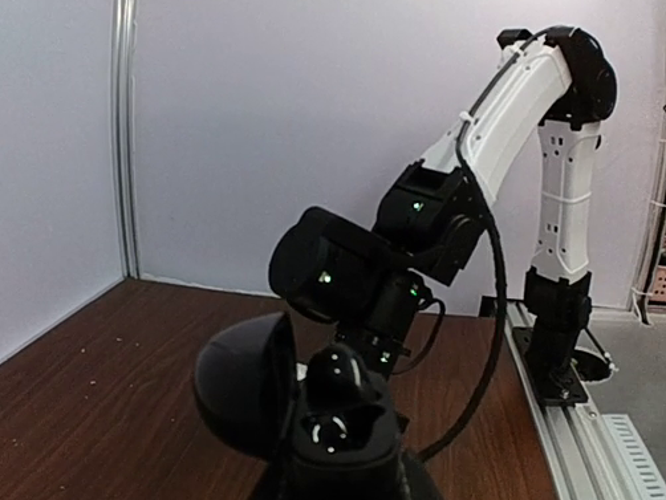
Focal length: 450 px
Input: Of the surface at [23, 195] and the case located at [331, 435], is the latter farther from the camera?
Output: No
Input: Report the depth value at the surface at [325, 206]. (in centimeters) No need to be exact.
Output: Approx. 78 centimeters
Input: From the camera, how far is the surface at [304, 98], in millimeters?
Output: Approx. 728 millimeters
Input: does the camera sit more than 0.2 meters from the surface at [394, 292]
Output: Yes
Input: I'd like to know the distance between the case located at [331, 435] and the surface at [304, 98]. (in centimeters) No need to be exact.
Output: Approx. 72 centimeters
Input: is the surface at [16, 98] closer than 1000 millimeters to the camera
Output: Yes
